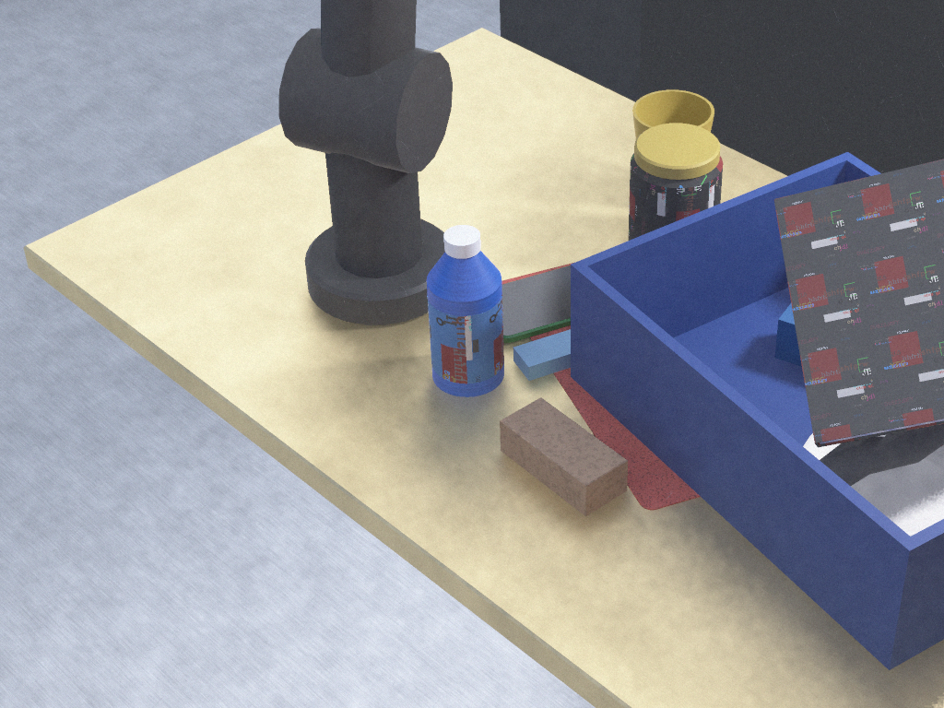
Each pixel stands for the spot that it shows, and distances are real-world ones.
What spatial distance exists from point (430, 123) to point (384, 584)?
4.106ft

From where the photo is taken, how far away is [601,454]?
139.3 centimetres

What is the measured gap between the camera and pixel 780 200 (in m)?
1.390

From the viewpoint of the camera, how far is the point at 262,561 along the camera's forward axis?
2683mm

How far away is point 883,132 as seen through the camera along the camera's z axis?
2.021 metres

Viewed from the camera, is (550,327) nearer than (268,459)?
Yes

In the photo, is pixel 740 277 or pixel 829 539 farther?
pixel 740 277

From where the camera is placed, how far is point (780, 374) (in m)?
1.510

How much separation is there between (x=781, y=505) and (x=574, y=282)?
27.1cm

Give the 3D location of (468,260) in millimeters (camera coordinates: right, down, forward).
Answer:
(-3, -77, 1440)

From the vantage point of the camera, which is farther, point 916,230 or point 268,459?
point 268,459

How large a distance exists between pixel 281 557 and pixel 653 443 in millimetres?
1349

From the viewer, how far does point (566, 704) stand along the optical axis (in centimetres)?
244.5

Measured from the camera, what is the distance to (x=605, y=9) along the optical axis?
11.741 feet

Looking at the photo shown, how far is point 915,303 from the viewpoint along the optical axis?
132.7 cm

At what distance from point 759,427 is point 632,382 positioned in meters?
0.166

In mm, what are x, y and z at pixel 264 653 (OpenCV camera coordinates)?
(-301, 433, 2538)
